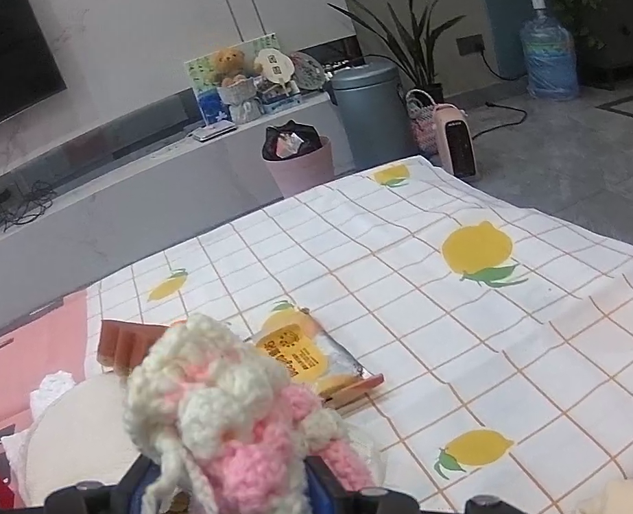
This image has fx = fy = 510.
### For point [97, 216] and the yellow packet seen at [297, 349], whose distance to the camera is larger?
point [97, 216]

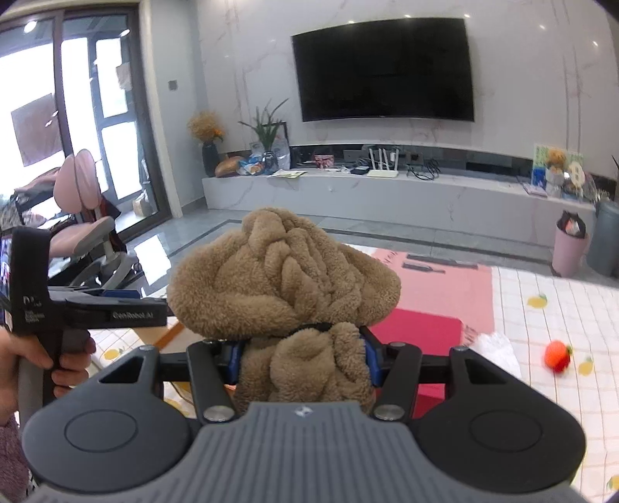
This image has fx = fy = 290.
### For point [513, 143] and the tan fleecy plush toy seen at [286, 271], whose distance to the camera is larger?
point [513, 143]

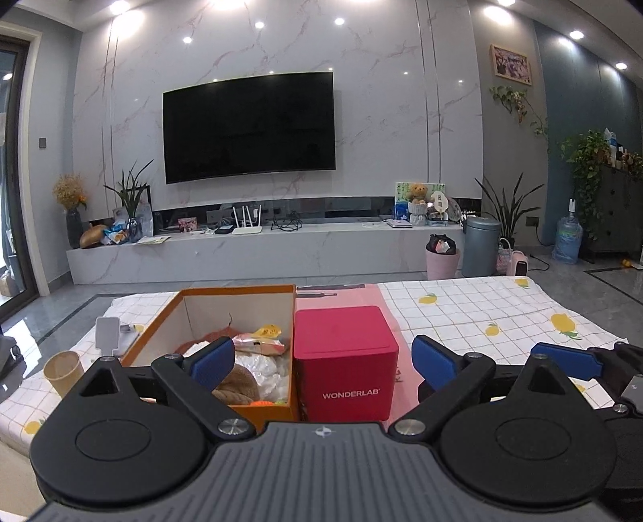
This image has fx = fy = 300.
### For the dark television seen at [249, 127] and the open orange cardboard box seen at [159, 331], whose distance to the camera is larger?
the dark television

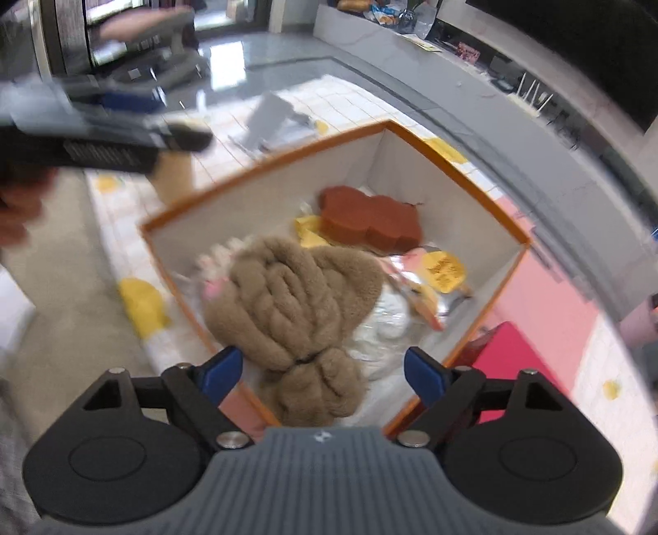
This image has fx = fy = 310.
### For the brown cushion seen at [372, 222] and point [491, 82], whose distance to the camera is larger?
point [491, 82]

